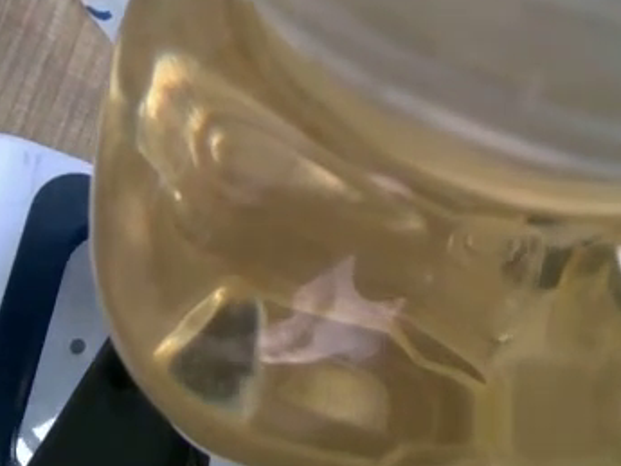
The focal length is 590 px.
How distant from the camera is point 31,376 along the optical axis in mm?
133

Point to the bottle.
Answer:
(472, 258)

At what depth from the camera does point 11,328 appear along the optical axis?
0.431 ft

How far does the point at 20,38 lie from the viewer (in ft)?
0.65

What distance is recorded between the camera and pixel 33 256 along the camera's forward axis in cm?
13.5

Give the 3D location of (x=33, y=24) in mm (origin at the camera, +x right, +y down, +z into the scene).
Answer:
(-93, -70, 199)

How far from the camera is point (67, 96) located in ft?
0.68

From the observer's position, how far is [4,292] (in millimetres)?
131

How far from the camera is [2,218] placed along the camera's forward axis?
13.2 cm

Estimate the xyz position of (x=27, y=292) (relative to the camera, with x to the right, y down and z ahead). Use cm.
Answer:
(-6.4, 1.3, 13.4)

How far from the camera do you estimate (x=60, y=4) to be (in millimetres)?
205
